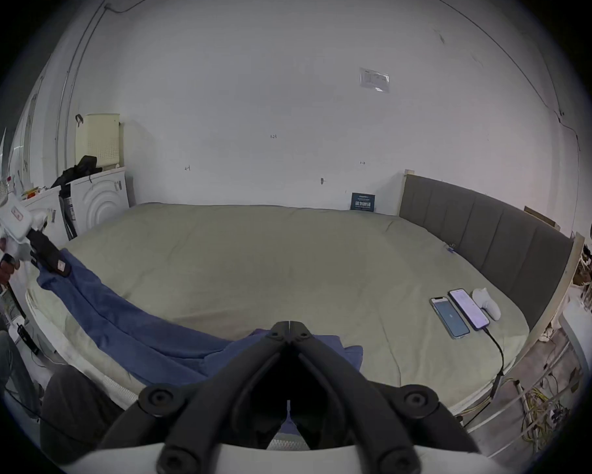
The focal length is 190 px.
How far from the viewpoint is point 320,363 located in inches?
2.56

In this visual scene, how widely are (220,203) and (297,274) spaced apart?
3.228ft

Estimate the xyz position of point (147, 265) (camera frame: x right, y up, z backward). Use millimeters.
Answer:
(-467, -87, -454)

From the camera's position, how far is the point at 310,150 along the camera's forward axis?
1116 millimetres

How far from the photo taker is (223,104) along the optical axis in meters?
0.97

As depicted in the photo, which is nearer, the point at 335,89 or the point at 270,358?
the point at 270,358

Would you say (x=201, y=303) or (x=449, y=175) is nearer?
(x=201, y=303)

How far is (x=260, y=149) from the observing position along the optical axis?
3.639ft

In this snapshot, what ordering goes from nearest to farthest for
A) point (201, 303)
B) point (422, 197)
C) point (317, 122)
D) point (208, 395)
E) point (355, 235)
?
point (208, 395)
point (201, 303)
point (355, 235)
point (422, 197)
point (317, 122)

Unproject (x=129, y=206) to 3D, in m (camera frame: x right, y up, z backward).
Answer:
(-1.499, 0.291, -1.215)

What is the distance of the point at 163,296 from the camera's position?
1.172ft

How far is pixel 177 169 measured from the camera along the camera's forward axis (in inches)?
44.63

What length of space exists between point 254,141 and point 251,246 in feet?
2.64

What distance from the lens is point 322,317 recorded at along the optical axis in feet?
1.19

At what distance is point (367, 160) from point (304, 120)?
0.50m

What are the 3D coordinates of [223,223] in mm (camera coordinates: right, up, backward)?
(-334, 62, -816)

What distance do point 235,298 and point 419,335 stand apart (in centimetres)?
42.3

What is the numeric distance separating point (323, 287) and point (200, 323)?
0.30 meters

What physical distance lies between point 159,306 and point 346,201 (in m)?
1.21

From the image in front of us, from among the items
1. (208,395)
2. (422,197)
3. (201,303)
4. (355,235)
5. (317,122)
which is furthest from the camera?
(317,122)

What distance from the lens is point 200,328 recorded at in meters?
0.30

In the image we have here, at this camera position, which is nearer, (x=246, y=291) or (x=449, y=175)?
(x=246, y=291)

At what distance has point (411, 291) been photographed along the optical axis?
0.44 m
